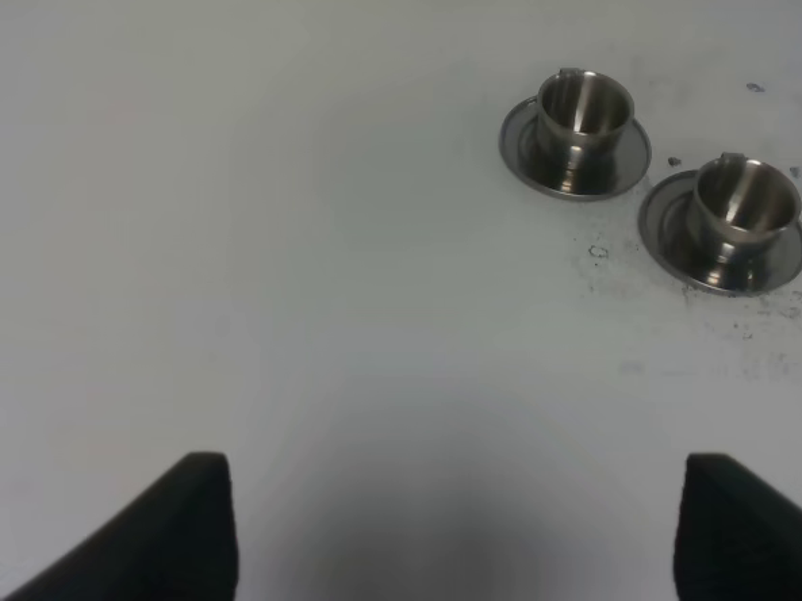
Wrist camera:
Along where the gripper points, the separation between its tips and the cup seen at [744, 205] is 0.345 metres.
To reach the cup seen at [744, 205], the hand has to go right.
